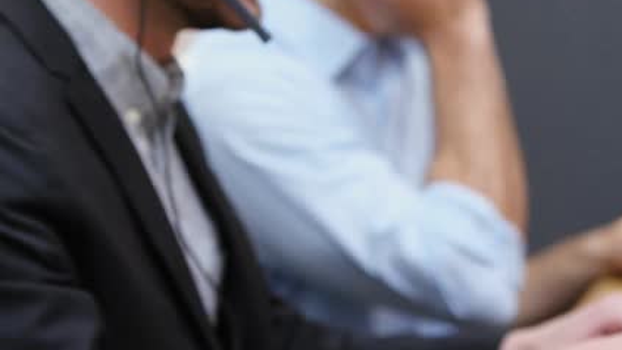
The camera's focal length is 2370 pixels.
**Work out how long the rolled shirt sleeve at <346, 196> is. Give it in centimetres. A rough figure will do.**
About 40 centimetres.

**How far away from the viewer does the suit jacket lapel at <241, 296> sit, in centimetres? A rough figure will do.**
About 205 centimetres.

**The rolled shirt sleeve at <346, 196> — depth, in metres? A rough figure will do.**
About 2.23 metres.

